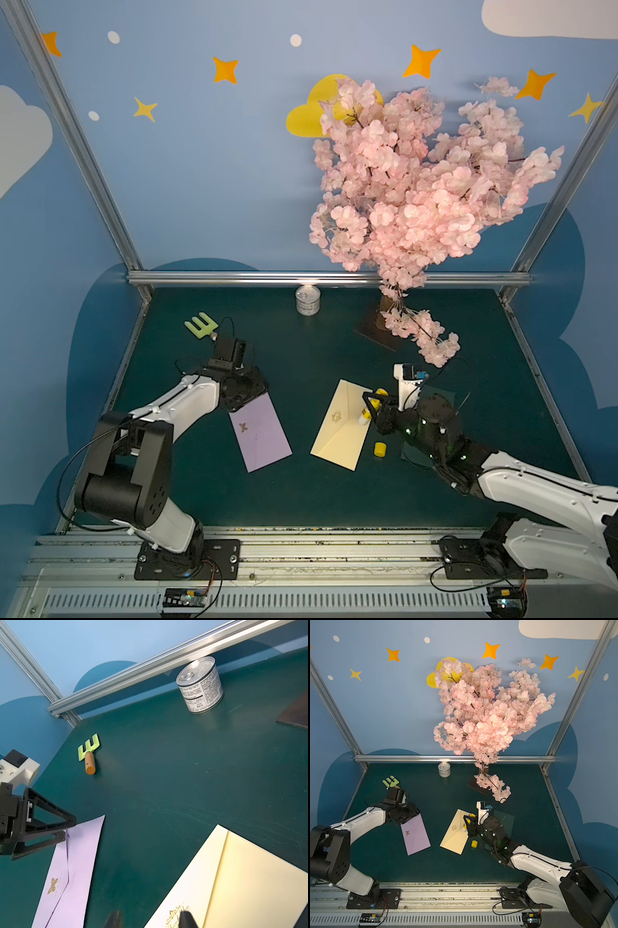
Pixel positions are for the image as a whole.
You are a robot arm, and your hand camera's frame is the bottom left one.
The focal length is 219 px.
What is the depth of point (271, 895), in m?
0.211
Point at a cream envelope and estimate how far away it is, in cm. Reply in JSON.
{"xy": [253, 896], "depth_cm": 21.8}
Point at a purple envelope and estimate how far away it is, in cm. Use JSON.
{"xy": [67, 906], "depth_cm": 33.5}
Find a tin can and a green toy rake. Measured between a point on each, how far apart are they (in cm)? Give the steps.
Tin can: at (201, 685), depth ≈ 41.3 cm
Green toy rake: at (90, 752), depth ≈ 58.5 cm
Difference in the image plane ≈ 26.5 cm
Depth difference = 58.5 - 41.3 = 17.2 cm
Distance = √(difference in the image plane² + depth difference²) = √(26.5² + 17.2²) = 31.6 cm
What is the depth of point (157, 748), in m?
0.458
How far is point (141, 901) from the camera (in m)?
0.277
